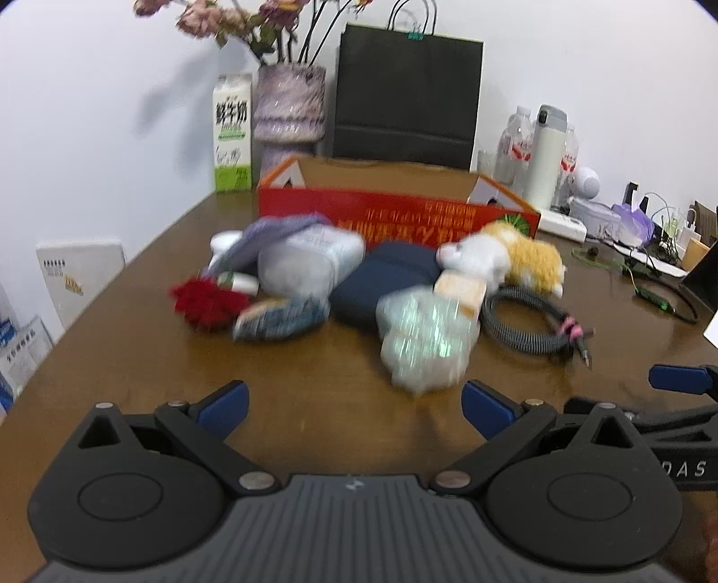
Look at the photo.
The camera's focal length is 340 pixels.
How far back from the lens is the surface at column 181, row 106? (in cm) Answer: 58.2
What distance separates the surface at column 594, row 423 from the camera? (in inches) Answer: 2.8
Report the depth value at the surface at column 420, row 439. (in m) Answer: 0.169
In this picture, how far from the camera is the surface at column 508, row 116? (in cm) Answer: 61.0
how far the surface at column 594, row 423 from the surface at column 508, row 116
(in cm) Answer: 74.8
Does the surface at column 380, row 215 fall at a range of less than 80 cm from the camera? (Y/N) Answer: Y
